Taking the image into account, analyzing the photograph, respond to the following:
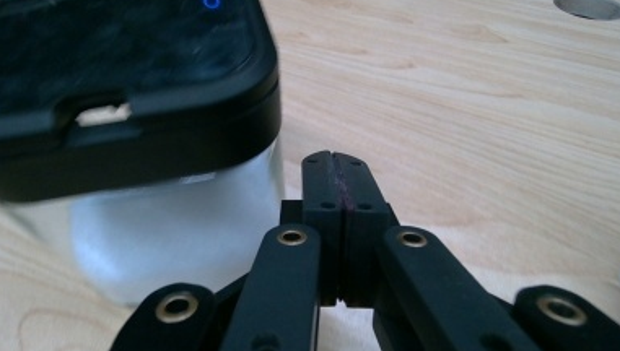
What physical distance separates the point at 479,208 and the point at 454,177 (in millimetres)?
18

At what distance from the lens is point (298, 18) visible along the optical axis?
0.895ft

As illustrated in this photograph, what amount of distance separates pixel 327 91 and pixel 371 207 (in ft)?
0.47

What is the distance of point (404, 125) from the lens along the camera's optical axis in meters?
0.19

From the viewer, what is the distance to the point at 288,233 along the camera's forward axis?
0.07 meters

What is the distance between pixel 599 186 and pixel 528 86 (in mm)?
76

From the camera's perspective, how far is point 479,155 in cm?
17.4

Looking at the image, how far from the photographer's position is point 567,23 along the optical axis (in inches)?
10.24

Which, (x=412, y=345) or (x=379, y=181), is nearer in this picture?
(x=412, y=345)

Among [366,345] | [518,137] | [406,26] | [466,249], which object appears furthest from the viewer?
[406,26]

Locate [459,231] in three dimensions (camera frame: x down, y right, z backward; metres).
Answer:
(0.023, 0.061, -0.146)

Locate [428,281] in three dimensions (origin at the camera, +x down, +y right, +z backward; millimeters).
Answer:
(18, 20, -60)

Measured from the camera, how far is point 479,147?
0.18 m

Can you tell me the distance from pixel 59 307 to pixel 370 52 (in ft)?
0.71

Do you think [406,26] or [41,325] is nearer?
[41,325]

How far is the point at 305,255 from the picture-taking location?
0.07 meters

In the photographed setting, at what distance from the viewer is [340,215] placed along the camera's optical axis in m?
0.08

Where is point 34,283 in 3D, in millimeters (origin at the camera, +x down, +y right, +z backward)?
(41, -105, -132)

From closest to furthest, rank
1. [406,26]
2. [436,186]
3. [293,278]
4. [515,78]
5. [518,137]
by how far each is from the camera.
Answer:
1. [293,278]
2. [436,186]
3. [518,137]
4. [515,78]
5. [406,26]

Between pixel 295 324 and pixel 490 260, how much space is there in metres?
0.11

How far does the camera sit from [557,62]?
0.23 meters

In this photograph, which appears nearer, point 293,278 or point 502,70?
point 293,278

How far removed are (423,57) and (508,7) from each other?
0.11 m
